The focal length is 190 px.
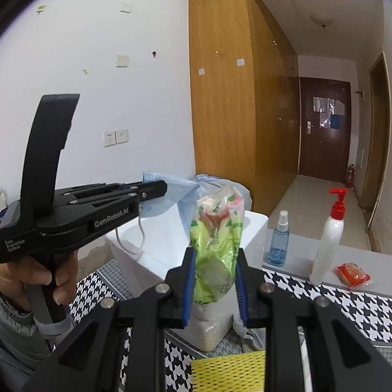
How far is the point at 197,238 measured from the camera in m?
0.123

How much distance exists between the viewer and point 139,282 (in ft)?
0.705

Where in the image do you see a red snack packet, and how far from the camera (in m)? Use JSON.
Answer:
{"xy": [352, 274], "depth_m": 0.252}

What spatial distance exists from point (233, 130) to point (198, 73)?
2.026 feet

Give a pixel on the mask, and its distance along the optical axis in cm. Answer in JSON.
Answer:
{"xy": [174, 193], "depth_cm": 23.0}

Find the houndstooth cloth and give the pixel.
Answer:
(364, 308)

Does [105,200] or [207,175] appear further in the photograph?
[207,175]

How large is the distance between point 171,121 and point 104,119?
57.6cm

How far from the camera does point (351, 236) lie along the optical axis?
140.1cm

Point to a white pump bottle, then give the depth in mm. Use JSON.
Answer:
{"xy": [330, 241], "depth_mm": 247}

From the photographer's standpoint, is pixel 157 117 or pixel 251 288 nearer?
pixel 251 288

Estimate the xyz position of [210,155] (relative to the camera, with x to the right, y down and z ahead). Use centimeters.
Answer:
(12.4, -35.2, 158.5)

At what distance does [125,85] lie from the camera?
3.262 feet

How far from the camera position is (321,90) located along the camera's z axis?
8.113 feet

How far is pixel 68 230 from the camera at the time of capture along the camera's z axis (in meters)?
0.089

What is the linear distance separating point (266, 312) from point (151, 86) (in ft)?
4.671

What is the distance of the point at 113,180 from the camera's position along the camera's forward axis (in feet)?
3.634

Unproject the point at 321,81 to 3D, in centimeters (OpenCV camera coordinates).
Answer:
(228.9, -225.0, 239.6)

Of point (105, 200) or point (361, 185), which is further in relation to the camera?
point (361, 185)

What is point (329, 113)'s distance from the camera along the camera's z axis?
254.6cm

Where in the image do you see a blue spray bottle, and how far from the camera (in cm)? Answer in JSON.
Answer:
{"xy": [280, 241], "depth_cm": 34.4}

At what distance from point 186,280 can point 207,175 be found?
1.607 m
